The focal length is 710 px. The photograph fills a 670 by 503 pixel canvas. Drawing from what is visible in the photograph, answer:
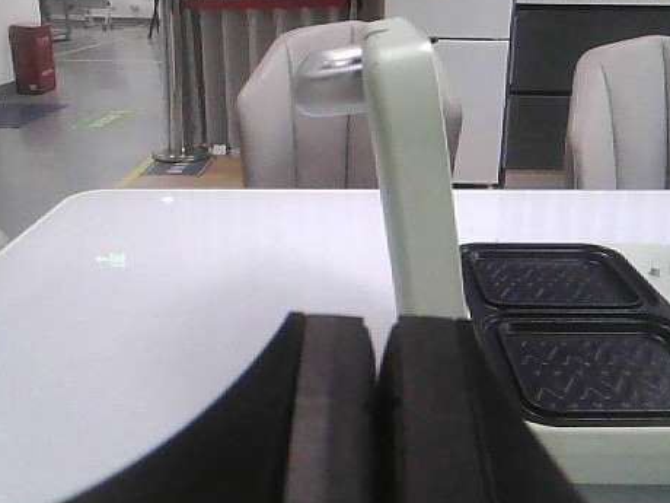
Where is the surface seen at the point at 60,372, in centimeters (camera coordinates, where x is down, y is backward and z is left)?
(8.5, -53.3, 19.4)

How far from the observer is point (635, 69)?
135.4 cm

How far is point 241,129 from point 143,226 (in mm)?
775

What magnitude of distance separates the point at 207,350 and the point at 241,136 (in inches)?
41.98

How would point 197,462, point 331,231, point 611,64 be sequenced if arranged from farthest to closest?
1. point 611,64
2. point 331,231
3. point 197,462

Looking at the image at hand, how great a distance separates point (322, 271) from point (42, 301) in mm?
246

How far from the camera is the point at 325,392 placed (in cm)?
9.5

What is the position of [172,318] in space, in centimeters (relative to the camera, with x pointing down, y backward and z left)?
(5.5, -60.9, 13.4)

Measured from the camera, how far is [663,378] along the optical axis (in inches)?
16.02

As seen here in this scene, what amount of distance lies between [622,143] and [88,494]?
142.3 cm

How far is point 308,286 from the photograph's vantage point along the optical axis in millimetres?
663

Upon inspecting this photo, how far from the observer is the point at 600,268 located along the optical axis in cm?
54.6

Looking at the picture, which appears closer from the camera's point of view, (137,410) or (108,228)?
(137,410)

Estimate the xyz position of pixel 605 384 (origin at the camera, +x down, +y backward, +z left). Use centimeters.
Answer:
(7.5, -40.1, -15.2)

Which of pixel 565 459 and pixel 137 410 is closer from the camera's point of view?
pixel 565 459

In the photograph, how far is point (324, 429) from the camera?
0.288ft

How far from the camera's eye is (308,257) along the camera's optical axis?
0.730 metres

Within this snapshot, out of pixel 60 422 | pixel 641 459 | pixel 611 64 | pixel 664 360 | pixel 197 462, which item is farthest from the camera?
pixel 611 64

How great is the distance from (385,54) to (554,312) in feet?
0.780

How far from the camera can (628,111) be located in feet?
4.426

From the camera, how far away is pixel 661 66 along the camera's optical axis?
1372mm

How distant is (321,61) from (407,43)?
0.059 m

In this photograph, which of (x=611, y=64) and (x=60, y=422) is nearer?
(x=60, y=422)
